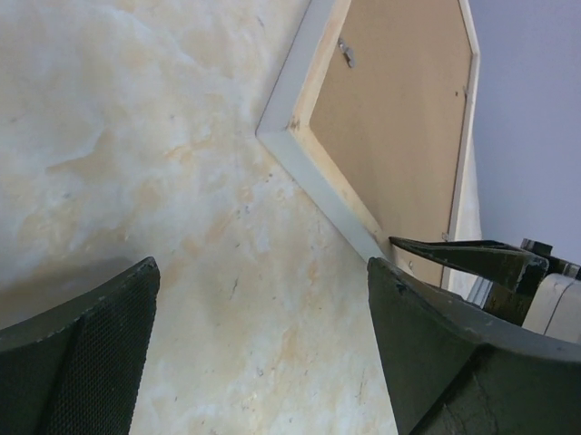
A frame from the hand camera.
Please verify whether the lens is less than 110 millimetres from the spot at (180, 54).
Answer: no
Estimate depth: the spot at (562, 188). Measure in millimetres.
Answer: Its depth is about 667 millimetres.
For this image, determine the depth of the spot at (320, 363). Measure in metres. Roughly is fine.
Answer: Its depth is about 0.26 metres.
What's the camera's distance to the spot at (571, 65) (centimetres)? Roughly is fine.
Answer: Somewhere near 61 centimetres.
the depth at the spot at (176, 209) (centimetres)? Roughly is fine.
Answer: Around 17 centimetres.
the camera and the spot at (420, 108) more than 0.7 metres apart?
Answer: no
